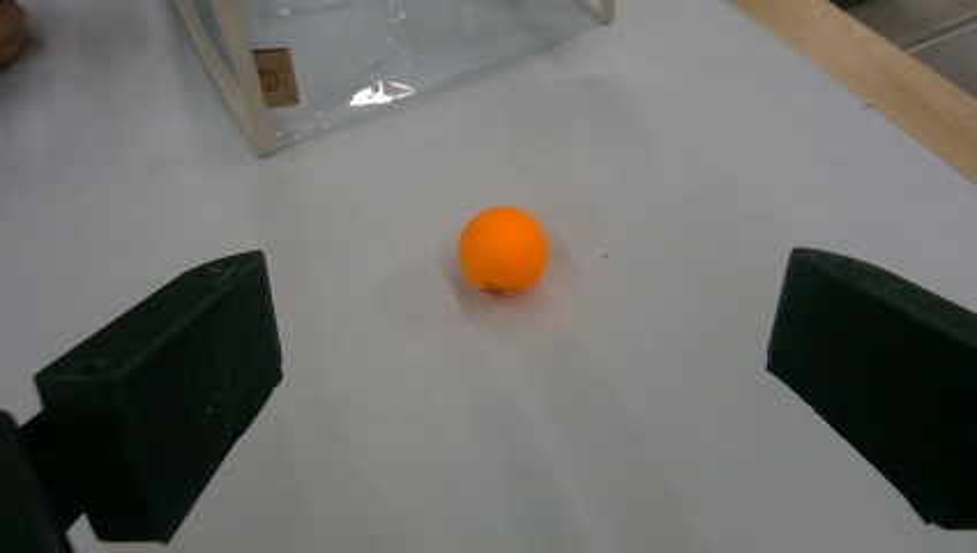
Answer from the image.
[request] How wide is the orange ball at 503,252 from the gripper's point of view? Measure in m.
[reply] 0.040 metres
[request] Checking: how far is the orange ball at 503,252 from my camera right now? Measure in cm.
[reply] 20.9 centimetres
